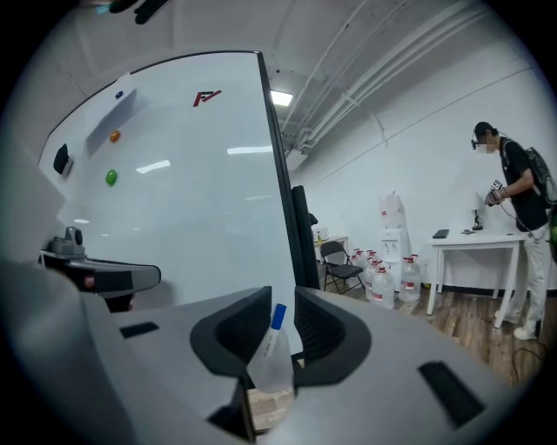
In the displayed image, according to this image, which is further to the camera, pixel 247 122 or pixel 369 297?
pixel 369 297

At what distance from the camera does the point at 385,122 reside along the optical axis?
1.422m

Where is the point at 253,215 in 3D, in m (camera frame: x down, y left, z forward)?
(-0.012, 0.045, 0.205)

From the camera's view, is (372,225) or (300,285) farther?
(372,225)

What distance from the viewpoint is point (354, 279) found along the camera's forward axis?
6.434ft

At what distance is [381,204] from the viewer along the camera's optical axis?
1667 mm

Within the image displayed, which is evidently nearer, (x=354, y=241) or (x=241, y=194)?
(x=241, y=194)

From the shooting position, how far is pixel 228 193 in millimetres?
198

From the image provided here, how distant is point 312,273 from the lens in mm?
206

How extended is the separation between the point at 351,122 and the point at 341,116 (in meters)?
0.415

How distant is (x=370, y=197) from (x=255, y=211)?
2.377 meters

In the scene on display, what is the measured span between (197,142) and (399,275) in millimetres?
2184

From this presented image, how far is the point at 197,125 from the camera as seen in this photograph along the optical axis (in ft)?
0.637

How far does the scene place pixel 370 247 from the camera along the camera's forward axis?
204.7 cm

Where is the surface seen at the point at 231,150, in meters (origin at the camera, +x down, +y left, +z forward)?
(-0.127, 0.090, 0.206)

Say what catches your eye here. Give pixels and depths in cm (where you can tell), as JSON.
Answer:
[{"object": "cup", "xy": [271, 362]}, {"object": "marker", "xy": [274, 321], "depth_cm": 18.2}]

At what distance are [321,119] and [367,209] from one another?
185.5cm

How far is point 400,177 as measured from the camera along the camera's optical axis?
1.438 m
